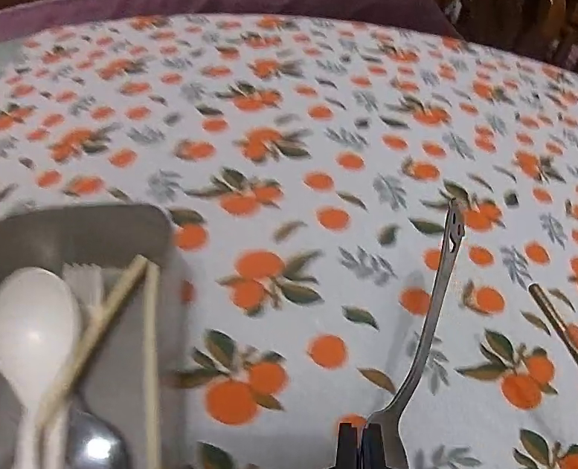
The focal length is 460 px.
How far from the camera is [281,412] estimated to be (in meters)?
0.217

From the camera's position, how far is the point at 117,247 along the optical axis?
25.4cm

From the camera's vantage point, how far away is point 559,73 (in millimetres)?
604

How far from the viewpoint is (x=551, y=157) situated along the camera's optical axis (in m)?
0.411

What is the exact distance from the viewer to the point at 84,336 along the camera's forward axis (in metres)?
0.223

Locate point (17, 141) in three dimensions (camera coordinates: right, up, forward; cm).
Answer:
(-25.2, 9.6, 36.5)

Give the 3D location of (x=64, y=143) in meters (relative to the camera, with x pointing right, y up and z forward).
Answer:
(-0.196, 0.086, 0.361)

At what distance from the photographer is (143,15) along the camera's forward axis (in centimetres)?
87.0

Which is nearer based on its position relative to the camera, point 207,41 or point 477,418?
point 477,418

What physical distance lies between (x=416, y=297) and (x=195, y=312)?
0.439 feet

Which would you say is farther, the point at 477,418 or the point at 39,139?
the point at 39,139

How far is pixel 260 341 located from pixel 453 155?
0.813ft

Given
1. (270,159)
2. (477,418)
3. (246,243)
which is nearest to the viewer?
(477,418)

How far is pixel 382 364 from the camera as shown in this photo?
23.9cm

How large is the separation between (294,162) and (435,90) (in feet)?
0.718

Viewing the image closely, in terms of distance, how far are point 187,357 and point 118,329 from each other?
0.144 ft

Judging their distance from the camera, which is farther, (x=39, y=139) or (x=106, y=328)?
(x=39, y=139)

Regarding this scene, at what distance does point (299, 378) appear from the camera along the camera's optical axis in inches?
9.07

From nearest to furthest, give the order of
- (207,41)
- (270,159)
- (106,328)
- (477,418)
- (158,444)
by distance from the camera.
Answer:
(158,444) → (477,418) → (106,328) → (270,159) → (207,41)

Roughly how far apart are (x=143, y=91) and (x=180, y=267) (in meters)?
0.231

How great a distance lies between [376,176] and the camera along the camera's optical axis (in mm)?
350

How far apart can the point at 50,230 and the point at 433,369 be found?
234mm

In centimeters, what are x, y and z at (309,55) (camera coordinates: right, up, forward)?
(1.7, 20.6, 49.5)
